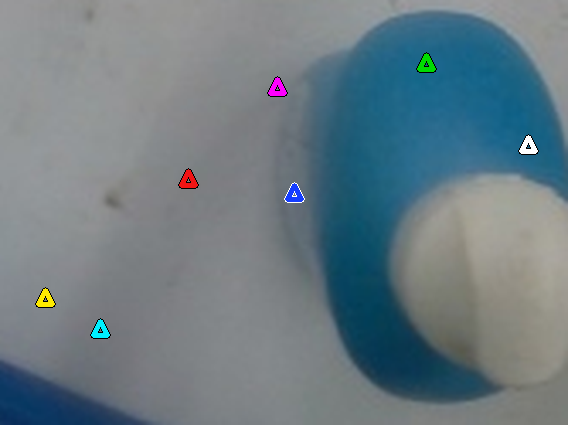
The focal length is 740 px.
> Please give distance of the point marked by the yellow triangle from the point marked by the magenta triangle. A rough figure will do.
about 13 centimetres
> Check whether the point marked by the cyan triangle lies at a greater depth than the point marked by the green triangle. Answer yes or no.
yes
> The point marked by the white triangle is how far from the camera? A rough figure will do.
about 15 centimetres
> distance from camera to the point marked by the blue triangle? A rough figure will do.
about 31 centimetres
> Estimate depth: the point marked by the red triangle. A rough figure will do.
about 31 centimetres
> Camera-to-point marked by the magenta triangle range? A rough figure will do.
about 31 centimetres
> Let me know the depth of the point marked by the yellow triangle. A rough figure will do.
about 31 centimetres
